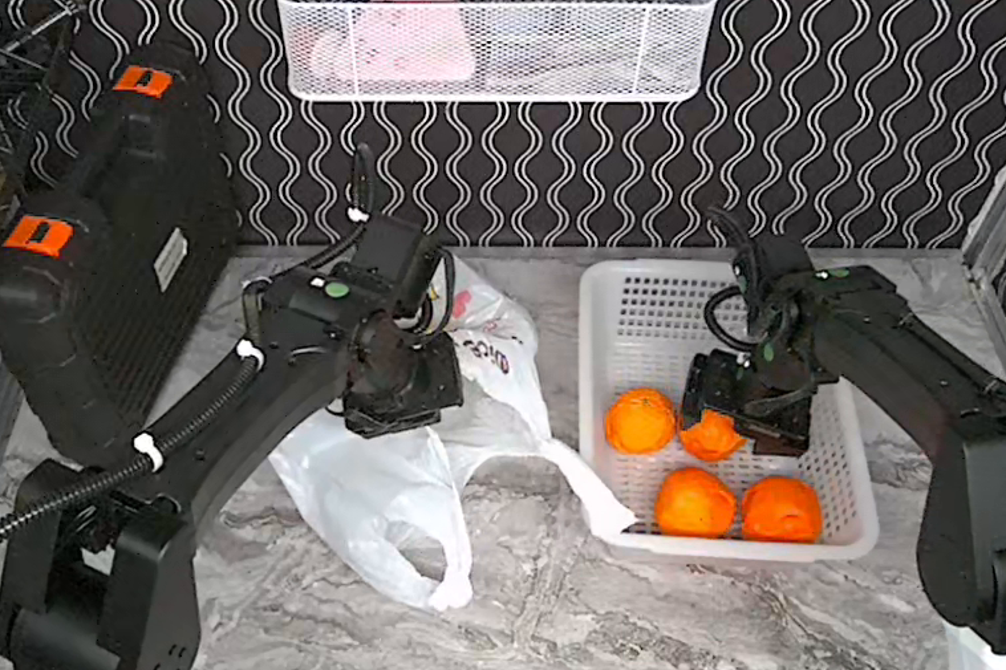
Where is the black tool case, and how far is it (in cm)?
(96, 295), 89.8 cm
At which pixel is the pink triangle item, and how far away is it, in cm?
(413, 29), 88.0 cm
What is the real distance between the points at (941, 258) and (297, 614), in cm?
90.0
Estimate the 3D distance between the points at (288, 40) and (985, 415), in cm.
65.5
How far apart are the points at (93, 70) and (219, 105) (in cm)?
13.7
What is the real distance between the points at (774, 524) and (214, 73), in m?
0.740
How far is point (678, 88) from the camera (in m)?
0.929
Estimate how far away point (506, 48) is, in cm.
97.6
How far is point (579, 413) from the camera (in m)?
0.954
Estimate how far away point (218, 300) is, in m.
1.181
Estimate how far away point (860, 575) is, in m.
0.960
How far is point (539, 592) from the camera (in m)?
0.951
